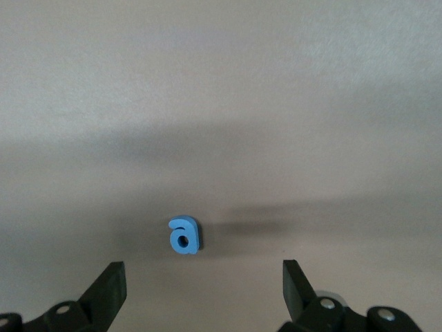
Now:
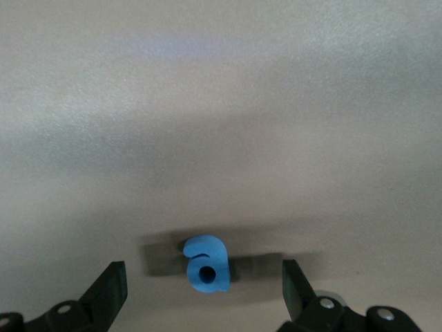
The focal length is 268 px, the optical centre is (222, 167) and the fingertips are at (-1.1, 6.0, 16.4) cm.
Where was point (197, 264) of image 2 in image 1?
[176, 233]
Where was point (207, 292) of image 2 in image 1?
[182, 253]
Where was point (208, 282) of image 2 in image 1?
[183, 246]
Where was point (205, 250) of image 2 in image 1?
[183, 225]
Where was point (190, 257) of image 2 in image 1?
[173, 228]
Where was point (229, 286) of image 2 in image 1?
[197, 250]
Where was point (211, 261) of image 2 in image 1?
[186, 232]
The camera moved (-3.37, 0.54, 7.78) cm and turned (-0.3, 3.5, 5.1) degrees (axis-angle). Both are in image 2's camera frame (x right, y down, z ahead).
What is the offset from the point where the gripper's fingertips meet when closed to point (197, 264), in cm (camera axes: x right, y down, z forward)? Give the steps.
Match in image 1: (176, 233)
Lens distortion: small
With the camera's turn undone = (176, 233) rotated by (0.3, -3.5, -5.1) degrees = (165, 237)
Disparity in x = 165 - 197 = -32 px
Pixels from centre = 165 - 222 = -57 px
Depth = (focal length × move right - pixels from centre × move ahead) / disparity = (268 × (-3.37) - (-57) × 7.78) / (-32) = (-903.16 - (-443.46)) / (-32) = -459.7 / (-32) = 14.4 cm
Right of the camera = (x - centre x) × depth / focal length = (197 - 222) × 14.4 / 268 = -1.3 cm
Down from the camera = (y - centre y) × depth / focal length = (264 - 167) × 14.4 / 268 = 5.2 cm
From the fingertips = (right, down, depth) - fingertips = (-1.3, 5.2, 14.4) - (-1.1, 6.0, 16.4) = (-0.2, -0.8, -2.0) cm
Would closing now pinch that exact spot? yes
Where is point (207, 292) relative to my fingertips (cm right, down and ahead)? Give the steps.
Match in image 1: (182, 253)
Lens distortion: small
With the camera's turn undone = (182, 253) rotated by (0.3, -3.5, -5.1) degrees = (173, 256)
Disparity in y = 256 - 292 = -36 px
Pixels from centre = 256 - 167 = 89 px
Depth = (focal length × move down - pixels from centre × move ahead) / disparity = (268 × 0.54 - 89 × 7.78) / (-36) = (144.72 - 692.42) / (-36) = -547.7 / (-36) = 15.2 cm
Right of the camera = (x - centre x) × depth / focal length = (207 - 222) × 15.2 / 268 = -0.9 cm
Down from the camera = (y - centre y) × depth / focal length = (292 - 167) × 15.2 / 268 = 7.1 cm
From the fingertips = (right, down, depth) - fingertips = (-0.9, 7.1, 15.2) - (-1.1, 6.0, 16.4) = (0.2, 1.1, -1.2) cm
Would closing now pinch that exact spot? maybe
